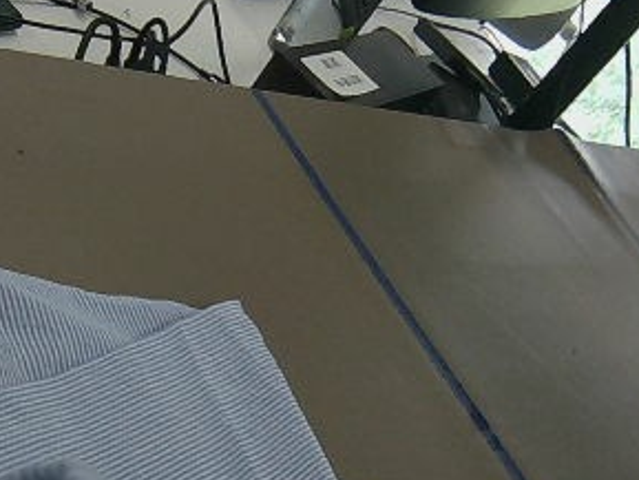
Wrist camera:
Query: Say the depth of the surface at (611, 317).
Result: approximately 78.2 cm
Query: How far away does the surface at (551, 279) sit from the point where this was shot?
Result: approximately 76.5 cm
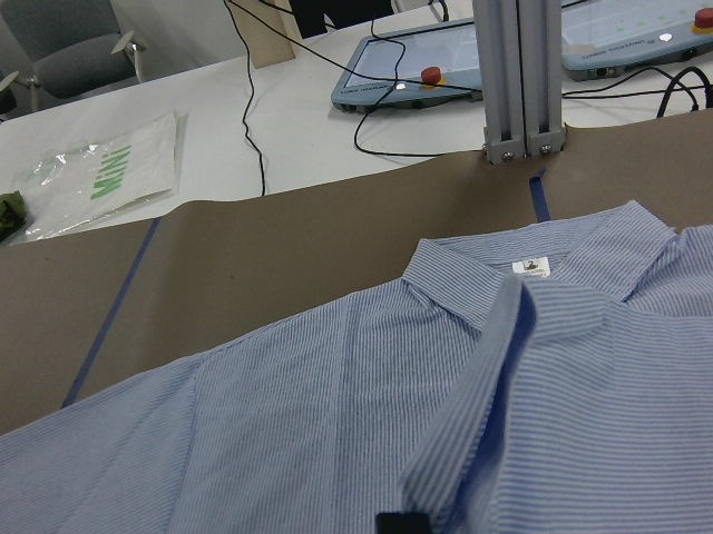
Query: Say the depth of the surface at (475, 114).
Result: approximately 73.8 cm
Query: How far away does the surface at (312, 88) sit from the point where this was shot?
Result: approximately 94.0 cm
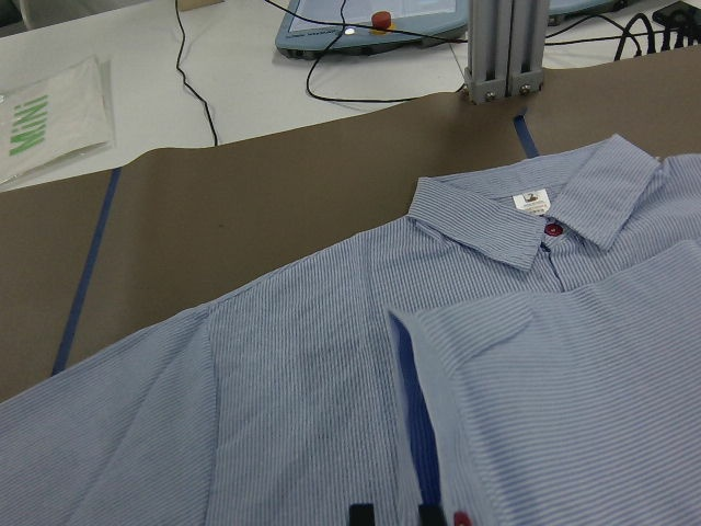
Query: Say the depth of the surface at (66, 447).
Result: approximately 34.1 cm
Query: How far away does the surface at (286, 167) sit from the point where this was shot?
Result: approximately 48.1 cm
